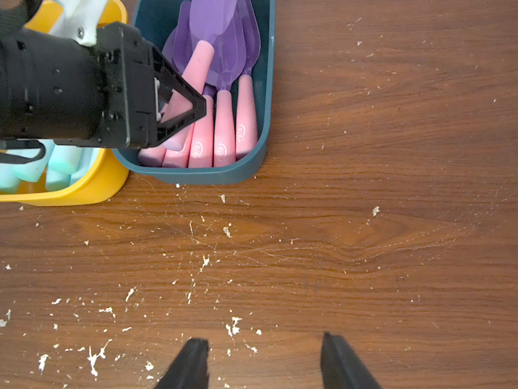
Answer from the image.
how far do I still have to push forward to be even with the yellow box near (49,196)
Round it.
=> 18 cm
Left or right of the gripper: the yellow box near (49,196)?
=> Left
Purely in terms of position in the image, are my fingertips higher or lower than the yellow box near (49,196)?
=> Lower
